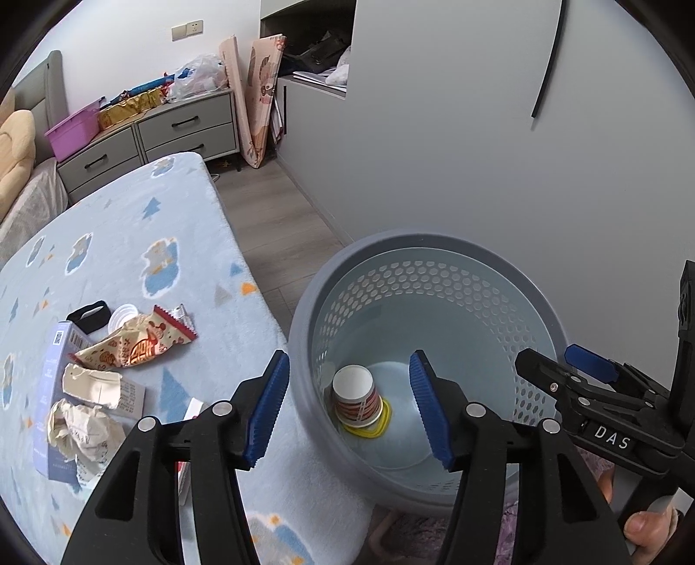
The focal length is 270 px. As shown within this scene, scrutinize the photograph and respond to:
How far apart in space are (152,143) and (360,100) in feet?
3.161

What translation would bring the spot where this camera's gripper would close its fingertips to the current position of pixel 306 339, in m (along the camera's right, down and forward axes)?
(-0.029, -0.005, 0.051)

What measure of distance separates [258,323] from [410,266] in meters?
0.173

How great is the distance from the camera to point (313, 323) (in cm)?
20.0

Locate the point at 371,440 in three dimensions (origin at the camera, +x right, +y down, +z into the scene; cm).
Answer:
(3.4, 21.8, 36.5)

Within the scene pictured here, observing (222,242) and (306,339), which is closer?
(306,339)

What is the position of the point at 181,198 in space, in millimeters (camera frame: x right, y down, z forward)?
(-244, -143, 316)

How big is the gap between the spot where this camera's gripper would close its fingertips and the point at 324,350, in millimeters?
115

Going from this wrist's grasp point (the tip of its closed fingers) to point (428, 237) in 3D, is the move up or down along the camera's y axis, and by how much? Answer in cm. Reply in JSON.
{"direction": "up", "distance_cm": 9.7}

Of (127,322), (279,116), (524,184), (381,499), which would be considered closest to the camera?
(381,499)

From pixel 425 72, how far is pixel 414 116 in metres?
0.100

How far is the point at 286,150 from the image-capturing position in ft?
3.607

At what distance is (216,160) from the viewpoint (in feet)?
3.734

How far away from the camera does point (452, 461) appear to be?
6.1 cm

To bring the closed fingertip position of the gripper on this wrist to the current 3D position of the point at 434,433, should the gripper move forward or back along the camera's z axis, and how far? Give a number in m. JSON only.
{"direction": "back", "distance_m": 0.053}

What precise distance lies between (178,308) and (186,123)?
1.155 meters

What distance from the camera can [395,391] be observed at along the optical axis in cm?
41.7

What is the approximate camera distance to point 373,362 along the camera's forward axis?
0.436m

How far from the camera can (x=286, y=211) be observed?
40.29 inches

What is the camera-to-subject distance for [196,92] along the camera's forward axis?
0.786 m

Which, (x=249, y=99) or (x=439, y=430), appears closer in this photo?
(x=439, y=430)

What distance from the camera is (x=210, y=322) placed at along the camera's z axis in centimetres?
21.0

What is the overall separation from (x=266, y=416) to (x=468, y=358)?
0.332 metres

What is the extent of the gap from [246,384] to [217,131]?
1.312 meters

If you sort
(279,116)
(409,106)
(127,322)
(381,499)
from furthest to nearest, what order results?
(279,116) → (409,106) → (127,322) → (381,499)

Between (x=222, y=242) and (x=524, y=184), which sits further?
(x=524, y=184)

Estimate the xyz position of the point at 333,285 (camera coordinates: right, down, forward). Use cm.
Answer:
(-1.3, -1.0, 22.9)
